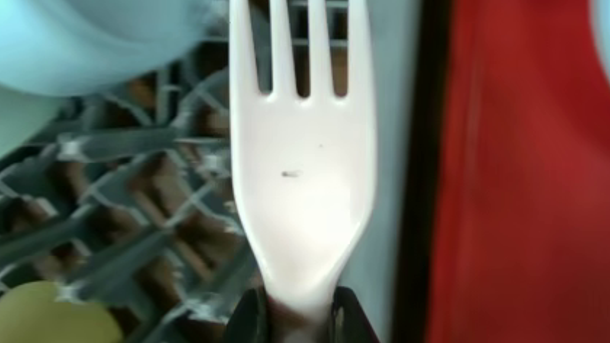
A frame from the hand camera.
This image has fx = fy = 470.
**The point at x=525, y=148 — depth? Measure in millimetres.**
approximately 236 mm

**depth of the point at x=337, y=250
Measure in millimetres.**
approximately 93 mm

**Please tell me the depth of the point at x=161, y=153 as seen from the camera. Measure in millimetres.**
approximately 255 mm

